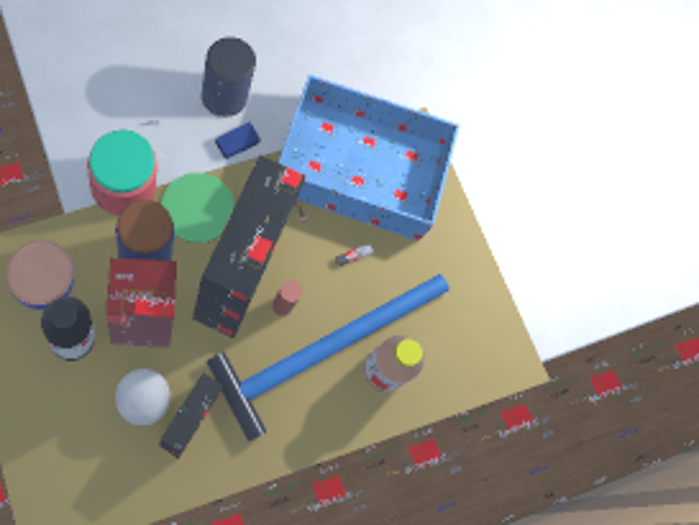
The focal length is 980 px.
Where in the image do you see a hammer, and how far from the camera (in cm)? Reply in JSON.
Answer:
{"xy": [313, 354], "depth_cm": 126.9}

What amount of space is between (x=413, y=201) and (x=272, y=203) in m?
0.321

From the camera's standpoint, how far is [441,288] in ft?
4.354

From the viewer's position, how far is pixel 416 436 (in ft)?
6.285

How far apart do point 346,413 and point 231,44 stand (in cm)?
49.4

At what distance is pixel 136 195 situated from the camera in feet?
4.019

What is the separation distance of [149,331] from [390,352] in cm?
28.6

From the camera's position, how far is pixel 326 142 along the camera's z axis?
137.4 cm

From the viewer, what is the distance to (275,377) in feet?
4.107

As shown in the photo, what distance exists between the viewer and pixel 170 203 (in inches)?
51.37

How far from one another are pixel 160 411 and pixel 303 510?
718mm

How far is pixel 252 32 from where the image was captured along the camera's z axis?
140.2cm

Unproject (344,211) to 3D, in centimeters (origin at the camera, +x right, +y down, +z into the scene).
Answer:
(-0.7, -6.9, 133.7)

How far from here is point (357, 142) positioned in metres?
1.383

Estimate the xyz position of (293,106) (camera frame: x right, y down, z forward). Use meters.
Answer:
(-0.078, -0.220, 1.382)

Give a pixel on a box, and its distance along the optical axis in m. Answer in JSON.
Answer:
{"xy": [142, 303], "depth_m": 1.081}

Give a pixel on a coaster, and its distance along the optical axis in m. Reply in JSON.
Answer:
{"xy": [198, 206], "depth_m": 1.312}

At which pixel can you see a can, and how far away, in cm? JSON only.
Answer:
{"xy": [39, 275], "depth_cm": 121.4}
